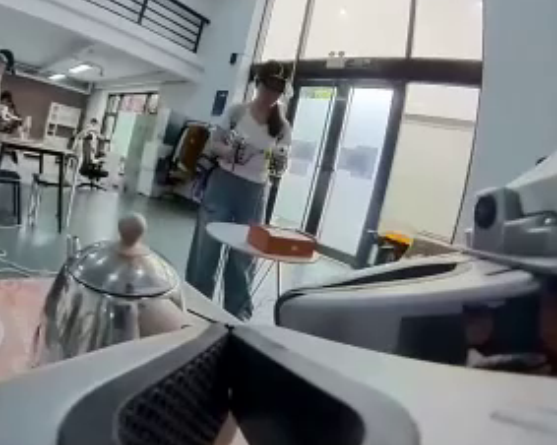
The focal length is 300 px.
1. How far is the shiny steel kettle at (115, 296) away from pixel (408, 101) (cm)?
around 415.6 centimetres
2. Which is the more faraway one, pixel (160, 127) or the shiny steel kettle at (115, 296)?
pixel (160, 127)
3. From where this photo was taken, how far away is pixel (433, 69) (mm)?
around 3304 millimetres
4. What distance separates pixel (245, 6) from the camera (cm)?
around 444.8 centimetres
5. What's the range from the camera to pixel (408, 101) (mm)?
around 3576 millimetres
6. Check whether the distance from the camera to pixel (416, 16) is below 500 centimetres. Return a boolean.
true
